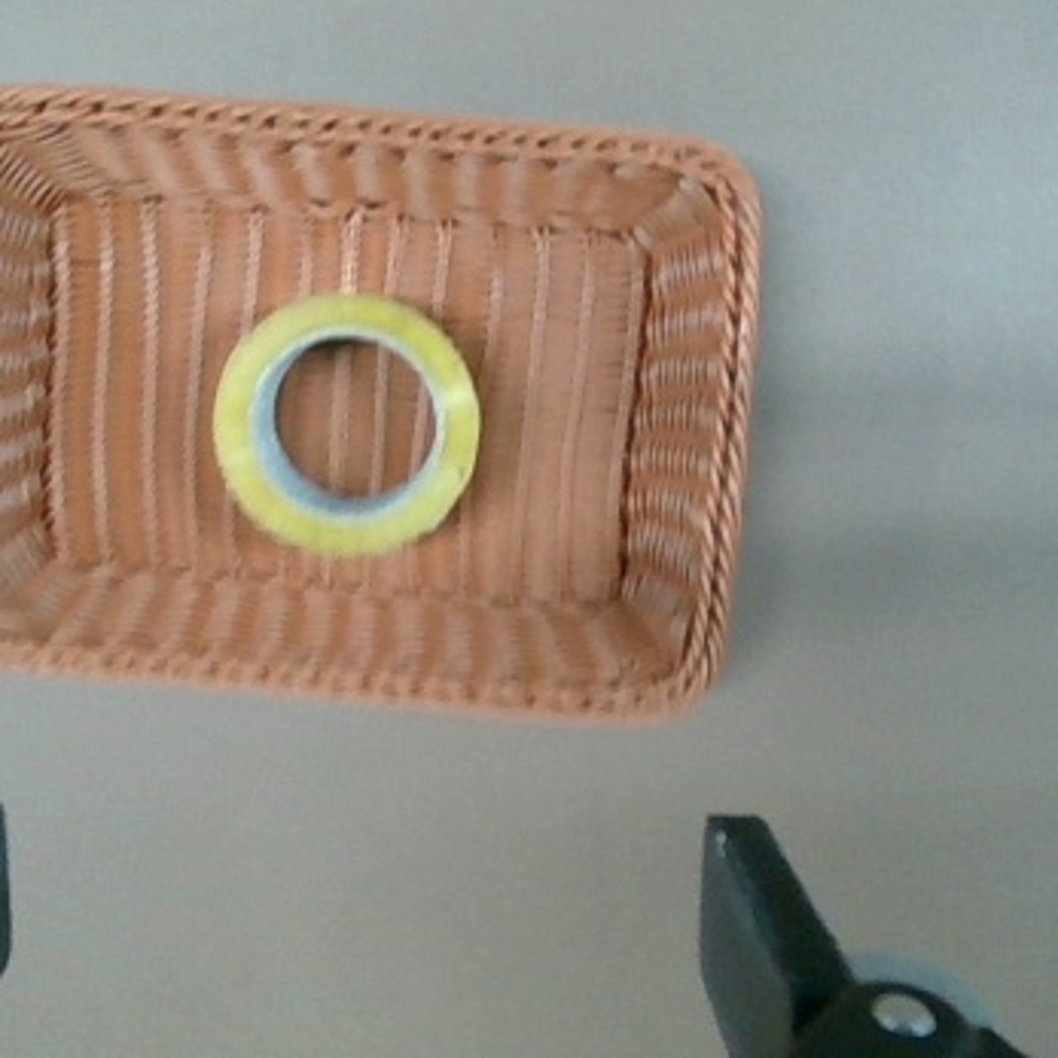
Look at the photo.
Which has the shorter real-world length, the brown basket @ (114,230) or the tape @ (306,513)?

the tape

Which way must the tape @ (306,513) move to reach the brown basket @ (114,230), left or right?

left

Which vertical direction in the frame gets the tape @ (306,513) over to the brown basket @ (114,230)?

up

